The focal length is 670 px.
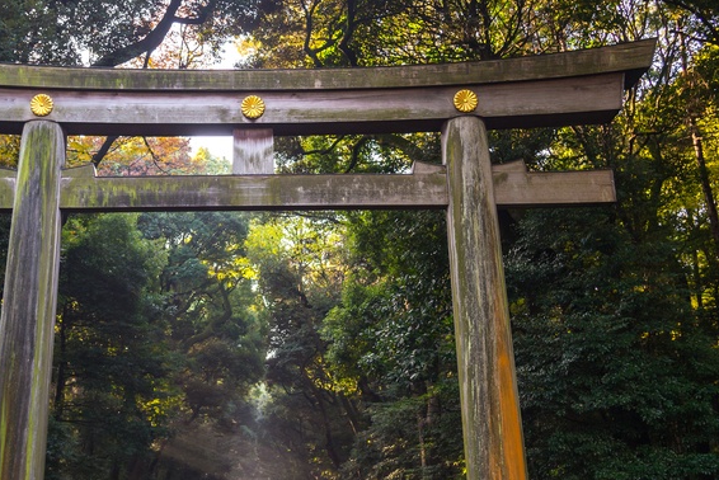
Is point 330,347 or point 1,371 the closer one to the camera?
point 1,371

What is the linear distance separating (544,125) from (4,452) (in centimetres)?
643

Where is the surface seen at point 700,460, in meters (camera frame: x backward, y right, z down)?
(-10.20, 4.68, 3.09)

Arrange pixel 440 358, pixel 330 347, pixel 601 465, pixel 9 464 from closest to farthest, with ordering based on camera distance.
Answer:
1. pixel 9 464
2. pixel 601 465
3. pixel 440 358
4. pixel 330 347

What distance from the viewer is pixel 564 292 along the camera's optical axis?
11.6 meters

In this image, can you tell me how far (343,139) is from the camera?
15.1 m

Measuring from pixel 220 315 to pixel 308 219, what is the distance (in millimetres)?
7304

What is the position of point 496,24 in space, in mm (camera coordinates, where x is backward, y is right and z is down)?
(-14018, 2615, -4246)

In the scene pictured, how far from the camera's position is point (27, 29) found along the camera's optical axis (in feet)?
40.1

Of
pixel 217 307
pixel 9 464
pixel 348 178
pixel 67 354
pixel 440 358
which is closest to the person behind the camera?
pixel 9 464

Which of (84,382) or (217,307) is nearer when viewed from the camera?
(84,382)

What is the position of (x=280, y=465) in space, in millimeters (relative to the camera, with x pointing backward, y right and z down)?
(-51831, -6266, 17616)

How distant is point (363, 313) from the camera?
19042 mm

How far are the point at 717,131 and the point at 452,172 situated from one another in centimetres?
979

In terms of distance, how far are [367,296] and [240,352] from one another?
10477mm

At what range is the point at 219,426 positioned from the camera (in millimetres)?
32863

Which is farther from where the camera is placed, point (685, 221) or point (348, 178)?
point (685, 221)

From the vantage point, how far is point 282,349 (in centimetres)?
2784

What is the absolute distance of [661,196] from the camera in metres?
13.1

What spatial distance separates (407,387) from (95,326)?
9.79 meters

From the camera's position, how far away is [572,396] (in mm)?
10879

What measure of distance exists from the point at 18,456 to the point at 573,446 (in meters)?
8.20

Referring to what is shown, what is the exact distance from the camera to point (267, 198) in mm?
6807
